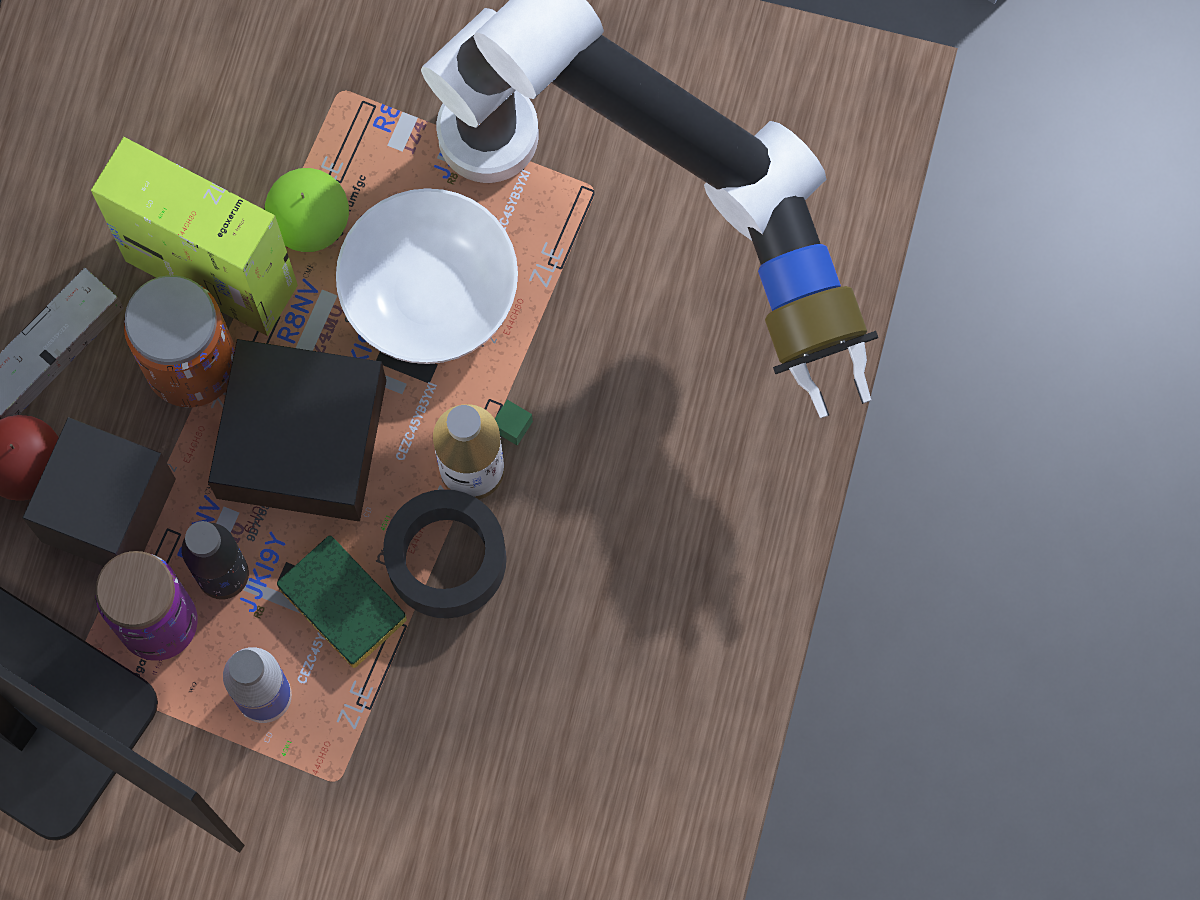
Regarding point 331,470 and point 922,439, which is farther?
point 922,439

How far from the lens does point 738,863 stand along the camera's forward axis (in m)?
2.835

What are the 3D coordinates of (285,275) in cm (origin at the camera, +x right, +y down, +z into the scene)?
(-29.3, -16.3, 291.1)

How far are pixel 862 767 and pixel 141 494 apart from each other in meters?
1.031

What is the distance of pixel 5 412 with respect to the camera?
9.542ft

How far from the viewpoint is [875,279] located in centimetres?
297.3

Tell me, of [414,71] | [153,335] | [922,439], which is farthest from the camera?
[922,439]

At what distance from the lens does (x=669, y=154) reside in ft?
8.847

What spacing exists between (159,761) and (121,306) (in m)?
0.436

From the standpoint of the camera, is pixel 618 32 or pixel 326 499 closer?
pixel 326 499

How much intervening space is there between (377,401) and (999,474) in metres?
0.954

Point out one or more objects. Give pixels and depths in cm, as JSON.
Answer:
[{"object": "box", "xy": [297, 430], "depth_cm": 287.0}, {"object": "bottle", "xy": [215, 560], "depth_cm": 278.0}]

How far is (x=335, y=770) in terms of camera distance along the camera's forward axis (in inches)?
112.49

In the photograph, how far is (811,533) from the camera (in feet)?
9.551

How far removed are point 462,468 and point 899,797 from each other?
0.906m

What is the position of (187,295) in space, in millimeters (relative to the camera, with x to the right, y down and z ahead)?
(-372, -139, 2815)

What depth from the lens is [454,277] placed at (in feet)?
9.747

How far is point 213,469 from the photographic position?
112.64 inches
